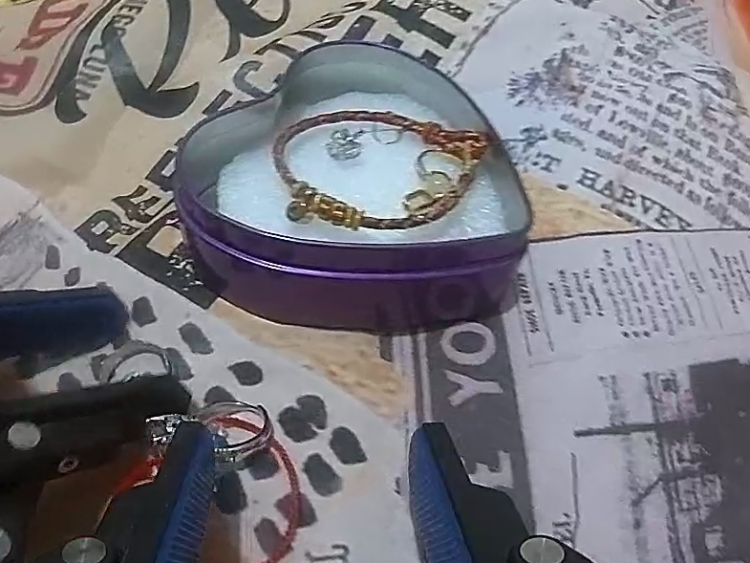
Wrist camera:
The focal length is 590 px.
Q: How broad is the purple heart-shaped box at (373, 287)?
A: 0.098 m.
